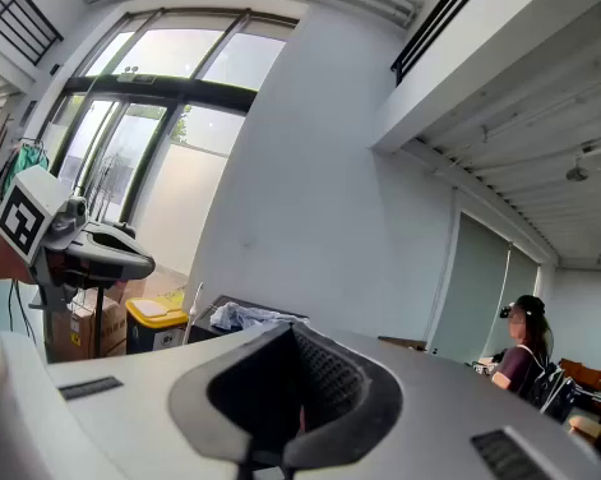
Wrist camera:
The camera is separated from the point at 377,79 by 159 cm.
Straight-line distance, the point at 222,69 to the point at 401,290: 291 cm.
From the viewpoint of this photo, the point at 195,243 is 161 cm away.
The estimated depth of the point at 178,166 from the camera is 158 cm.
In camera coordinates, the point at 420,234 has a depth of 167 cm.
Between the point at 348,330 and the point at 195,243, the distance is 154 cm.
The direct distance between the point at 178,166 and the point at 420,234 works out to 240 cm.
